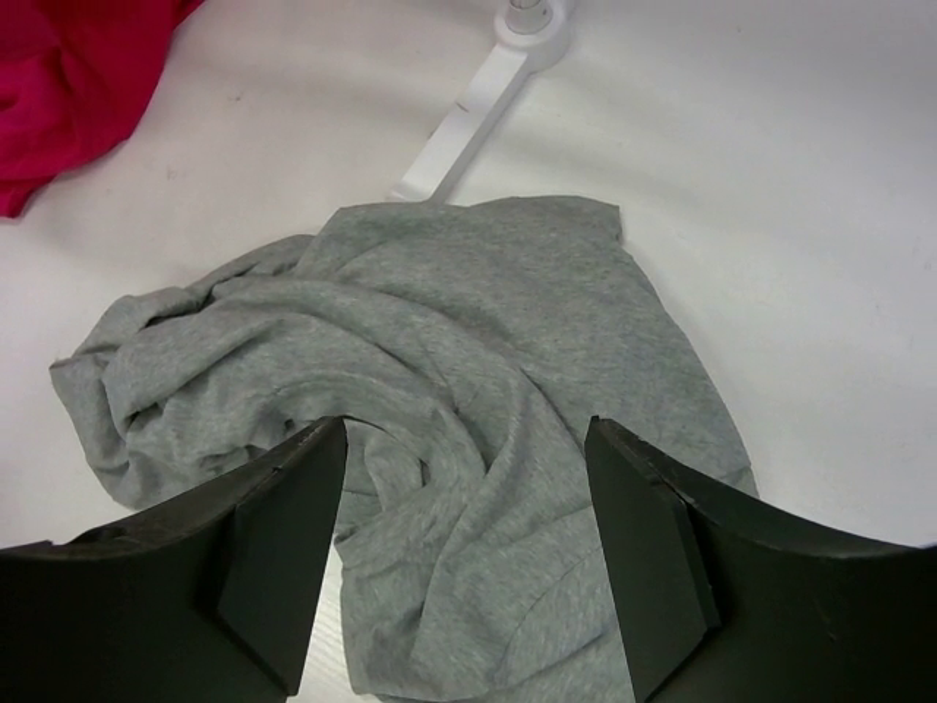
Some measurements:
### Right or left: which way to slide the gripper toward the t-shirt @ (483, 352)?
A: left
B: right
B

### How far forward must the end effector still travel before its fingertips come level with the t-shirt @ (483, 352)?
A: 6 in
B: 12 in
C: 1 in
D: 3 in
A

